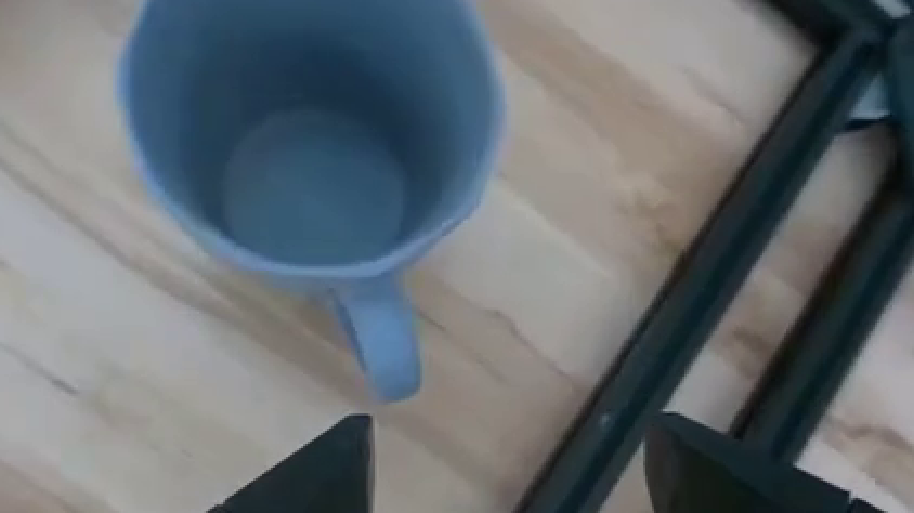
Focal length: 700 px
Q1. How much reach is still needed along the approach axis to get level with the black rail? (in inches)
A1. 5.8

Q2. how much to move the arm left or right and up or down so it lines up with the blue-grey mug
(in inches)
A2. 2.3 left, 1.5 up

Q3. the depth at the blue-grey mug? (in inches)
A3. 9.9

Q4. What's the left-right separation from the fingertips to the black rail? (in inches)
A4. 3.0 right

